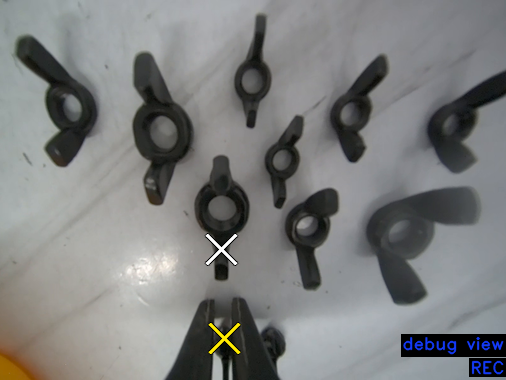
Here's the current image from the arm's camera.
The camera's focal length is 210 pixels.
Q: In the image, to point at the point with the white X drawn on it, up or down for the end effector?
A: Up.
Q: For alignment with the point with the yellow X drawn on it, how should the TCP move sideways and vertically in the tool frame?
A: Adjust 1 mm to the left and 13 mm down.
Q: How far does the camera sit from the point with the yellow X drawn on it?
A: Estimated at 98 mm.
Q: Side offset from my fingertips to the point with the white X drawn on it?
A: Roughly 2 mm to the left for the point with the white X drawn on it.
